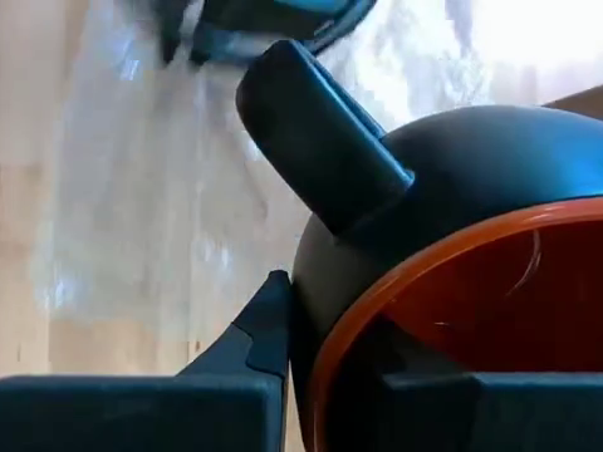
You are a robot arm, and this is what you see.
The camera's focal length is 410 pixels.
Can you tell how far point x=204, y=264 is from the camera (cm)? 26.2 cm
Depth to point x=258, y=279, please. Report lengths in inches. 10.7 in
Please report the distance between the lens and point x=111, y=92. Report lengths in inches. 9.5 in
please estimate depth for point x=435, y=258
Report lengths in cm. 6.8 cm
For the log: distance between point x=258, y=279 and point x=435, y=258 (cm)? 21.3 cm
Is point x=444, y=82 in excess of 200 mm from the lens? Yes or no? yes
